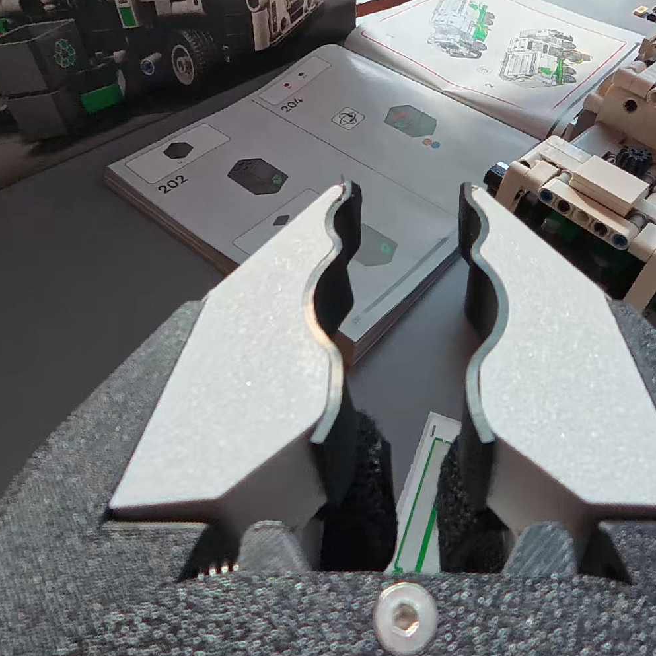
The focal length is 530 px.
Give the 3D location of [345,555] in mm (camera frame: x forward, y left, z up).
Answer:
(191, -9, -72)

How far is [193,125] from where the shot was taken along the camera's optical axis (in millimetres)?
320

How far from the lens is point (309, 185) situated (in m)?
0.29

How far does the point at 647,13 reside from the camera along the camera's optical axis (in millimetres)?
413

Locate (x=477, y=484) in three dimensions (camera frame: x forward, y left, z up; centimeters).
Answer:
(8.0, -2.3, -2.2)

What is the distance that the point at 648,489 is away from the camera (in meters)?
0.06

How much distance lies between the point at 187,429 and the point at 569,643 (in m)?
0.05

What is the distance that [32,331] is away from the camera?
9.86 inches

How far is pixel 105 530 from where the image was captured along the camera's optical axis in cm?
7.0

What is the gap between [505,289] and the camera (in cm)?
9.4

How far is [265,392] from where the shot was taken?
83 millimetres

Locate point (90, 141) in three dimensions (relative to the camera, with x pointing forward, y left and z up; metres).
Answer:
(0.313, 0.130, 0.110)

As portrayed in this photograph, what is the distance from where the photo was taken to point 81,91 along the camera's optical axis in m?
0.29
